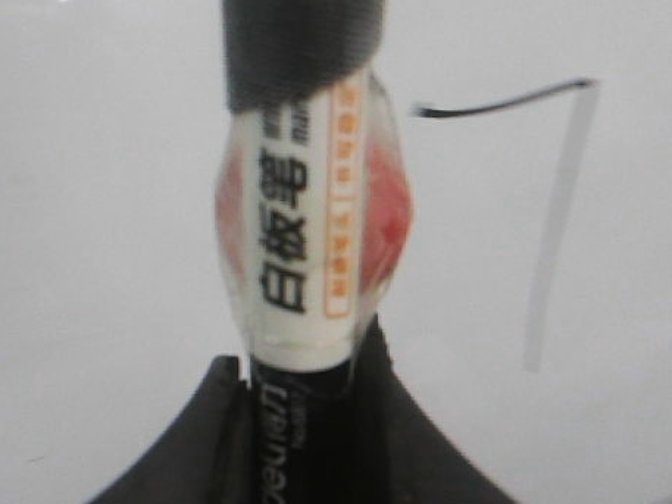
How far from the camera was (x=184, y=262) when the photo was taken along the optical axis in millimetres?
293

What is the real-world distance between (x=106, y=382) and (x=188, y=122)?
11.3 cm

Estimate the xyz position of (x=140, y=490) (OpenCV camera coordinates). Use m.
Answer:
(-0.021, 0.026, 0.079)

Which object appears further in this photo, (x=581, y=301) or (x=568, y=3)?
(x=581, y=301)

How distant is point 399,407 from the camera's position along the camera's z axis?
0.100m

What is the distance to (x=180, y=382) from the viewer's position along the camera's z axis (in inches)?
12.06

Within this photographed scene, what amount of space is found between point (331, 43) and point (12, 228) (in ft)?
0.728

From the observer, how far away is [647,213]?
355mm

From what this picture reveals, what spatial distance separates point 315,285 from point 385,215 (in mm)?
15

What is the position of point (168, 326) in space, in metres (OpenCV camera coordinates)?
(-0.070, 0.031, 0.298)

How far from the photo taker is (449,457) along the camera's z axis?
0.089m

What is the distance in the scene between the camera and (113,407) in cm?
30.0

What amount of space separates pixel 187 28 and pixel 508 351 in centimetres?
20.9

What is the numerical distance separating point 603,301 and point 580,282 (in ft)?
0.060

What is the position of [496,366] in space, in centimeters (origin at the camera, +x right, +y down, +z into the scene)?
(7.7, 5.5, 35.3)

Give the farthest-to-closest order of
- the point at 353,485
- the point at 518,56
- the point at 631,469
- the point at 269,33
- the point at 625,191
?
the point at 631,469 → the point at 625,191 → the point at 518,56 → the point at 353,485 → the point at 269,33

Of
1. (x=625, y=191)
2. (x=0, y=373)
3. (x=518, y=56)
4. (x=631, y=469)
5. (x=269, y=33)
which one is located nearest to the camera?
(x=269, y=33)

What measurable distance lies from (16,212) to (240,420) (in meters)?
0.201

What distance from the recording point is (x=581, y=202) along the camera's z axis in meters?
0.343

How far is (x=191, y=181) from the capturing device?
285mm

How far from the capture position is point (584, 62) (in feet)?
1.064

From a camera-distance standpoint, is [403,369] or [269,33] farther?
[403,369]

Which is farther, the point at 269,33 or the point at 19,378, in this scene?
the point at 19,378
